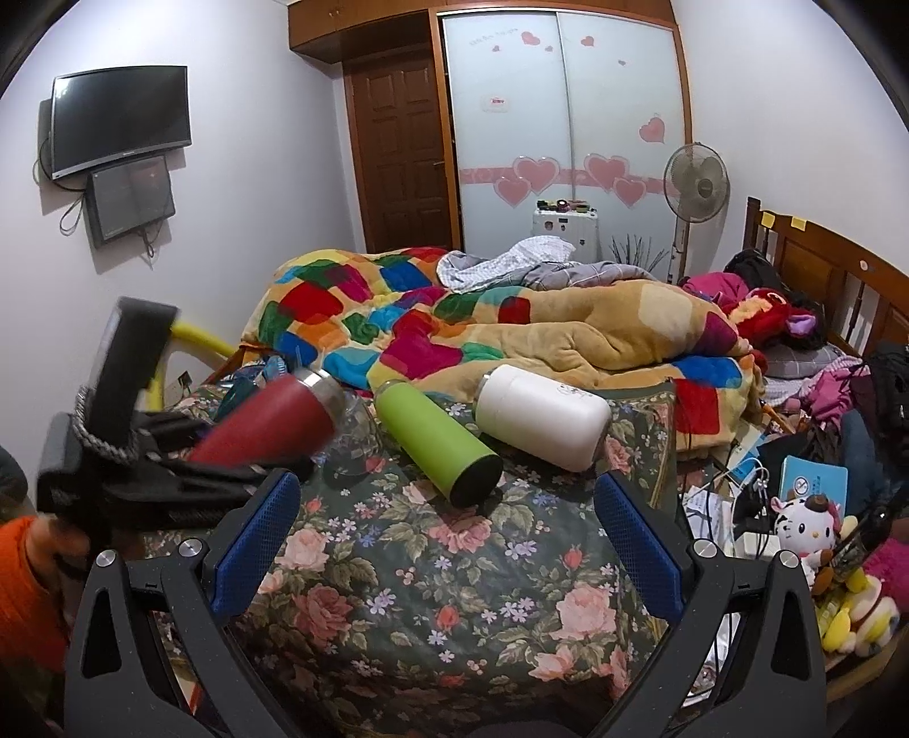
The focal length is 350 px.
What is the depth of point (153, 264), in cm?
105.2
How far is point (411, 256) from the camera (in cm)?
120.8
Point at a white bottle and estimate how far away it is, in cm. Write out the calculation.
Pixel: (547, 419)
Edges: (527, 452), (553, 380)
Size in the image = √((553 - 527)² + (452 - 380)²) = 77 px
Real size ≈ 8.0 cm
Depth = focal length × real size / size in the image = 350 × 8.0 / 77 = 36.4 cm
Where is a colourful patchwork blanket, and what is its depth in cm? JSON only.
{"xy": [374, 318], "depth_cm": 96.7}
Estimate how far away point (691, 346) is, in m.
0.615
